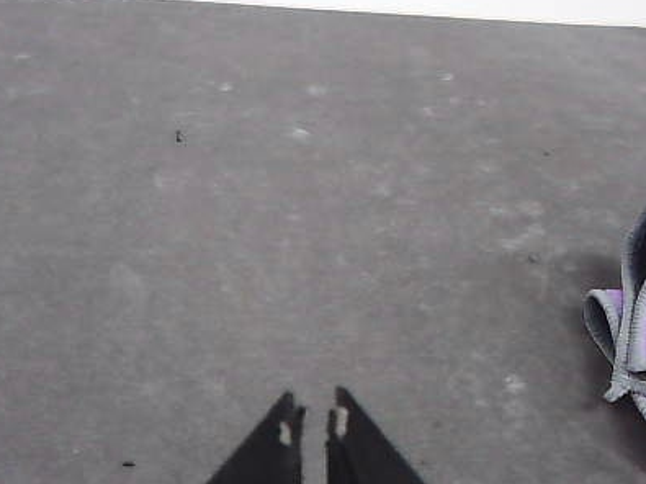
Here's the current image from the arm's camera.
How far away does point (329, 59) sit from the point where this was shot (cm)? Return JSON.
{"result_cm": 59.9}
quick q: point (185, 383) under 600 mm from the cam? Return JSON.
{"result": true}
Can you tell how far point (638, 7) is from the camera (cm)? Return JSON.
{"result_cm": 74.6}
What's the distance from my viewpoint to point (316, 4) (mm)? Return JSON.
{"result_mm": 706}
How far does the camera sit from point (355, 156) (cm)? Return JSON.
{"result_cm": 46.2}
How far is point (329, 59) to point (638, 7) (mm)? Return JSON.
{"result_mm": 352}
